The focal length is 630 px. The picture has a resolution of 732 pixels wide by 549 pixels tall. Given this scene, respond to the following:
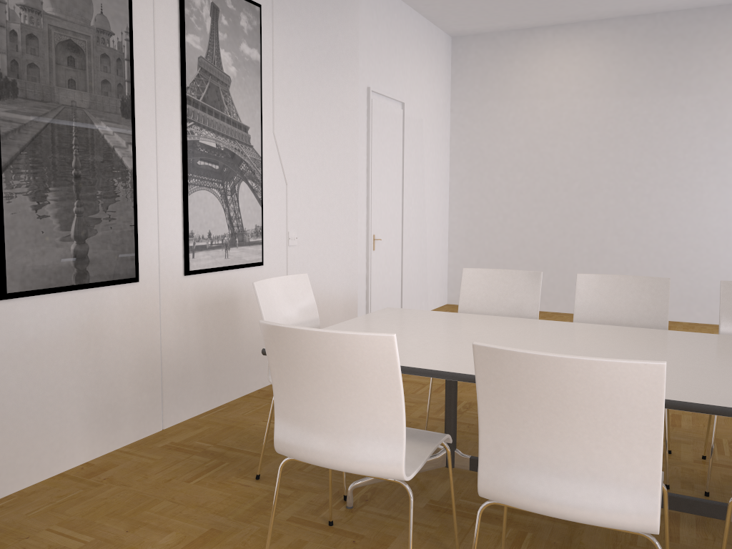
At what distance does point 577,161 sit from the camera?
25.1 feet

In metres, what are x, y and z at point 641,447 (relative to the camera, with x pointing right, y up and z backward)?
(0.69, -0.47, -1.59)

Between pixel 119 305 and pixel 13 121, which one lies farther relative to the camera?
pixel 119 305

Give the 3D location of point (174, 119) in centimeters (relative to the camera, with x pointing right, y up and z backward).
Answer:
(-110, 81, -364)

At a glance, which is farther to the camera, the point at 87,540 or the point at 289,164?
the point at 289,164

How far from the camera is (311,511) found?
2689 millimetres

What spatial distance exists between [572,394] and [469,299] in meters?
2.18

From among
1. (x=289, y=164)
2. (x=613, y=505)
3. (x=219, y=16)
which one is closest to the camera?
(x=613, y=505)

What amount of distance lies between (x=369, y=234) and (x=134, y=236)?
124 inches

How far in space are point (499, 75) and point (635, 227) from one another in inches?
99.1

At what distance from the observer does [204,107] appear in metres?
3.83

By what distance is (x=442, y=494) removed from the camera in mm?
2858

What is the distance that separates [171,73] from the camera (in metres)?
3.60

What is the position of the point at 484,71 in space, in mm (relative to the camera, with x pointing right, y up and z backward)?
(1508, 2424, -8081)

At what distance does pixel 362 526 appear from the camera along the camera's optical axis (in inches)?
101

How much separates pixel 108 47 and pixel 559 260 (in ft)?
19.8

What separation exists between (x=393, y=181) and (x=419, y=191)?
800mm

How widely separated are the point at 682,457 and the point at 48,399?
3.18 metres

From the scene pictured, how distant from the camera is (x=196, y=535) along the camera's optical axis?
249 centimetres

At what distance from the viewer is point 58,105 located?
295cm

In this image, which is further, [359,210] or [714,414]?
[359,210]

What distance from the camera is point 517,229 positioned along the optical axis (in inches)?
317

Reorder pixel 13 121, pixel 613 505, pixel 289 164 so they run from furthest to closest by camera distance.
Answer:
pixel 289 164 → pixel 13 121 → pixel 613 505
